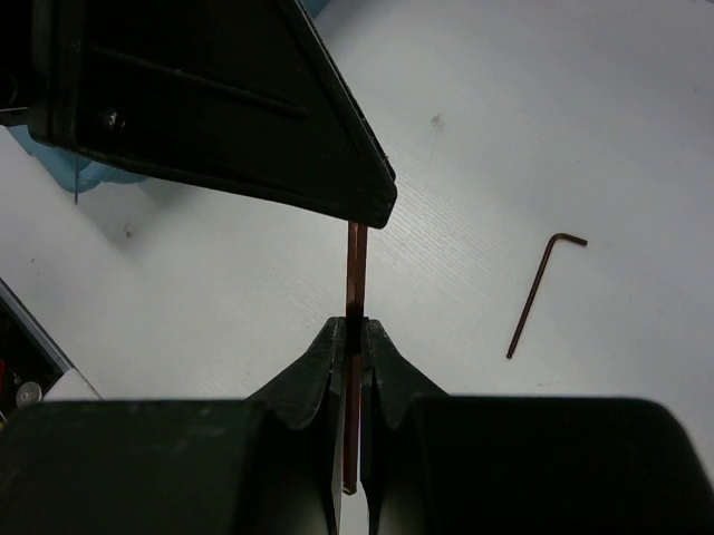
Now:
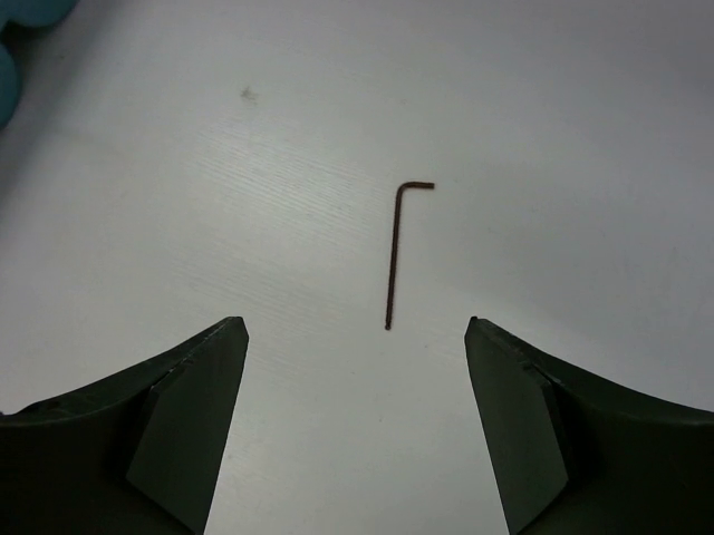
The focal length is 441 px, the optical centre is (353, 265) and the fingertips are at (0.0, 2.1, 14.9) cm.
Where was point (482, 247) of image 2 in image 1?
[617, 311]
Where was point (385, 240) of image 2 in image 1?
[527, 279]
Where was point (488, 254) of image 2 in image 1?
[621, 319]
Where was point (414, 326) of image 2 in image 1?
[533, 362]
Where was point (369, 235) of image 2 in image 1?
[514, 270]
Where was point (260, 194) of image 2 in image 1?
[426, 207]
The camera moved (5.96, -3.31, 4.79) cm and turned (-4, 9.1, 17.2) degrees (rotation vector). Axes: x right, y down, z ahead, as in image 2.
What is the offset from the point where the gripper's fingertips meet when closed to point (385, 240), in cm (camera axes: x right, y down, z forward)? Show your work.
In image 1: (527, 279)
Lens distortion: small
Corrected for the turn = (527, 279) rotated by (4, -9.1, -17.2) degrees = (444, 209)
Parallax in x = 444 − 385 = 59 px
Pixels from centre = 444 − 353 = 91 px
Depth = (focal length × move right − pixels from centre × move ahead) ÷ parallax = (441 × 5.96 − 91 × 4.79) ÷ 59 = (2628.36 − 435.89) ÷ 59 = 2192.47 ÷ 59 = 37.2 cm
Right of the camera = (x − centre x) × depth ÷ focal length = (385 − 353) × 37.2 ÷ 441 = 2.7 cm
Down from the camera = (y − centre y) × depth ÷ focal length = (240 − 265) × 37.2 ÷ 441 = -2.1 cm
Offset = (right, down, depth) − fingertips = (2.7, -2.1, 37.2) − (0.0, 2.1, 14.9) = (2.7, -4.2, 22.3) cm
Would closing now pinch that exact spot? no
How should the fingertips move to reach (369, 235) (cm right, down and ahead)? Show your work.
In image 1: (514, 270)
Lens distortion: small
Corrected for the turn = (514, 270) rotated by (4, -9.1, -17.2) degrees = (430, 204)
Parallax in x = 430 − 369 = 61 px
Pixels from centre = 430 − 353 = 77 px
Depth = (focal length × move right − pixels from centre × move ahead) ÷ parallax = (441 × 5.96 − 77 × 4.79) ÷ 61 = (2628.36 − 368.83) ÷ 61 = 2259.53 ÷ 61 = 37.0 cm
Right of the camera = (x − centre x) × depth ÷ focal length = (369 − 353) × 37.0 ÷ 441 = 1.3 cm
Down from the camera = (y − centre y) × depth ÷ focal length = (235 − 265) × 37.0 ÷ 441 = -2.5 cm
Offset = (right, down, depth) − fingertips = (1.3, -2.5, 37.0) − (0.0, 2.1, 14.9) = (1.3, -4.6, 22.1) cm
Would closing now pinch that exact spot? no
